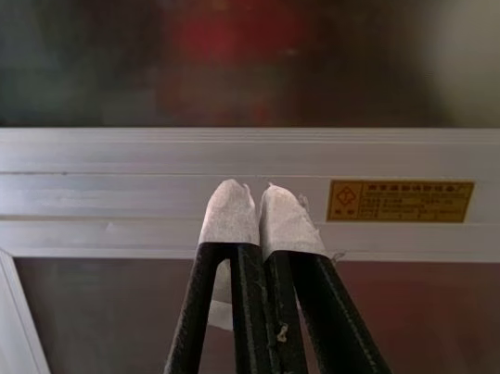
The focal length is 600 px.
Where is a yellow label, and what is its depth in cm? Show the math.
Pixel: (400, 202)
Edges: (328, 201), (469, 201)
Size in pixels = 469 - 328 = 141 px
Physical size ~ 9.0 cm
Depth = focal length * physical size / size in pixels = 600 * 9.0 / 141 = 38.3 cm
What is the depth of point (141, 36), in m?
0.347
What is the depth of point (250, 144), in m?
0.378
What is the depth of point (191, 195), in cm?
40.0
